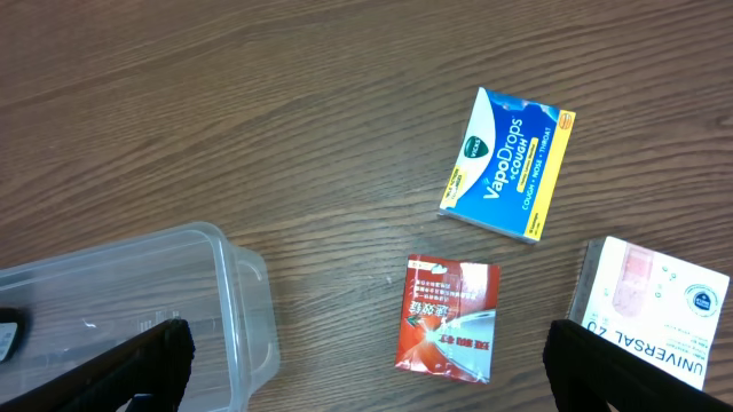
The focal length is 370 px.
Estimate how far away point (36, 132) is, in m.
0.411
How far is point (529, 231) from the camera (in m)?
0.288
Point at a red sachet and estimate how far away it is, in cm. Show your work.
Pixel: (450, 317)
Edges: (442, 376), (456, 261)
Size in the image = √((456 − 442)² + (376 − 261)²) = 116 px
True size ≈ 8.5 cm
Depth = focal length × true size / size in the image = 370 × 8.5 / 116 = 27.1 cm
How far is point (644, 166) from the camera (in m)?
0.312
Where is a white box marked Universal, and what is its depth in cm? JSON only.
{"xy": [663, 303], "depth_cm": 25.4}
